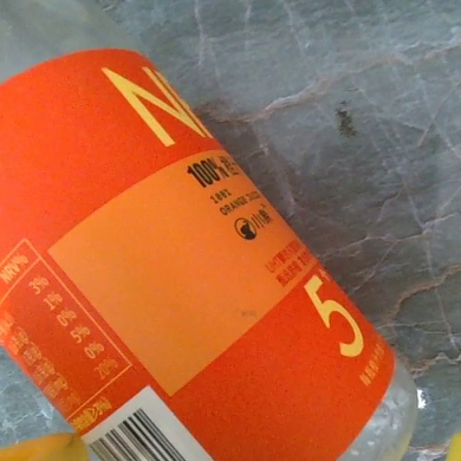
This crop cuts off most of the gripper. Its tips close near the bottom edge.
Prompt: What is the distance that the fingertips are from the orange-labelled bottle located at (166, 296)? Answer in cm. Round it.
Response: approx 4 cm

